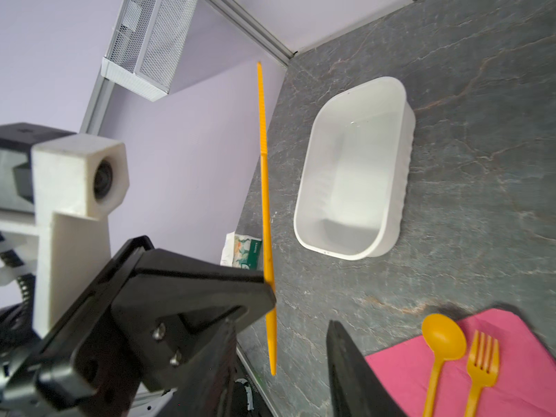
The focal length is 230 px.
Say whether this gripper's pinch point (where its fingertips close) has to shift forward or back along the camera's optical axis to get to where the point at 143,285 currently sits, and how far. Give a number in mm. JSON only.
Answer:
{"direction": "forward", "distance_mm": 32}

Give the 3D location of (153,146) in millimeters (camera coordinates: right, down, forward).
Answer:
(-302, -142, 569)

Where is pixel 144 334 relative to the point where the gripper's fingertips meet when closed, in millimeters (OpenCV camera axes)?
(-70, 14, 30)

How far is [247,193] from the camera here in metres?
0.722

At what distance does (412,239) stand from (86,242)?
33.5cm

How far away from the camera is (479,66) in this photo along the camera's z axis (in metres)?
0.289

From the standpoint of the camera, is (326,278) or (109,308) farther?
(326,278)

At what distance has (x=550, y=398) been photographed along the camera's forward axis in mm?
196

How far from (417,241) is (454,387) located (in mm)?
146

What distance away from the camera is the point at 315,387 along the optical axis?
1.228 ft

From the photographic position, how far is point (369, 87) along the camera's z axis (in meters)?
0.342

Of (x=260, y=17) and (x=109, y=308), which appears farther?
(x=260, y=17)

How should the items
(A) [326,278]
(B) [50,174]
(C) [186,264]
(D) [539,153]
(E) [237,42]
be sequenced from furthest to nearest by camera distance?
1. (E) [237,42]
2. (A) [326,278]
3. (D) [539,153]
4. (C) [186,264]
5. (B) [50,174]

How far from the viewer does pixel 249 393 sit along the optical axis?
46.7 centimetres

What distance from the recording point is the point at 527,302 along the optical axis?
219mm

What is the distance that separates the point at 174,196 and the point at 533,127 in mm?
658

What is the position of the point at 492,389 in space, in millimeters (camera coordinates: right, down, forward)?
(203, 160, 223)

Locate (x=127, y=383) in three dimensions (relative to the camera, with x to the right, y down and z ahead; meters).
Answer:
(-0.081, 0.087, 0.129)

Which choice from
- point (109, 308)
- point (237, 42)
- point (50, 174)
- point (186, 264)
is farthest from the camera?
point (237, 42)

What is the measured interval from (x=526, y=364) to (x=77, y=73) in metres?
0.788

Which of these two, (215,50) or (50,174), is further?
(215,50)

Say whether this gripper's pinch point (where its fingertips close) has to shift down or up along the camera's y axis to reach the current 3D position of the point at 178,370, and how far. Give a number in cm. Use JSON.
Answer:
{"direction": "down", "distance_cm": 4.1}

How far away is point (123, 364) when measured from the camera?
126 millimetres

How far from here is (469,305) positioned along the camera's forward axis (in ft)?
0.821

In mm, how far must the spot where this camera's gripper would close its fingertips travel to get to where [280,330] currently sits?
403

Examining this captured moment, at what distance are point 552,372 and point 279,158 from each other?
0.522 metres

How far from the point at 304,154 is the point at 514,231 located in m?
0.365
